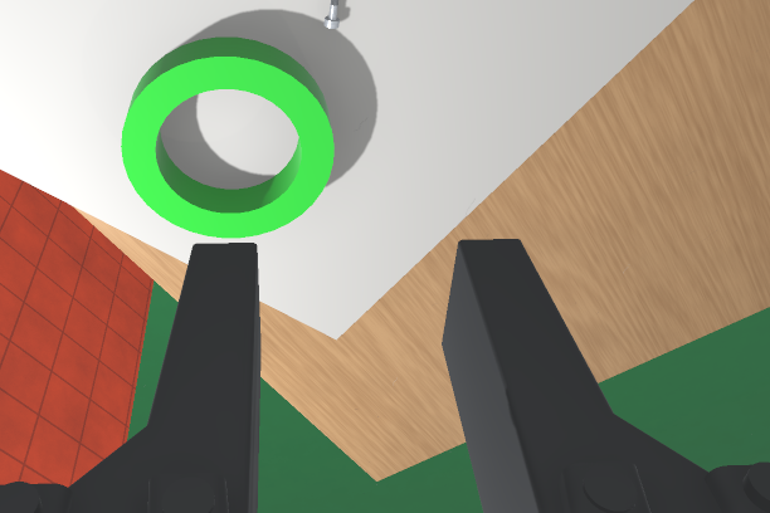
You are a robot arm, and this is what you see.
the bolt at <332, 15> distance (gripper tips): 11.2 inches
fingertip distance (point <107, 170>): 13.3 inches
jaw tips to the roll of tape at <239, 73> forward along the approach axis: 10.1 inches
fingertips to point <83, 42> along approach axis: 11.0 inches
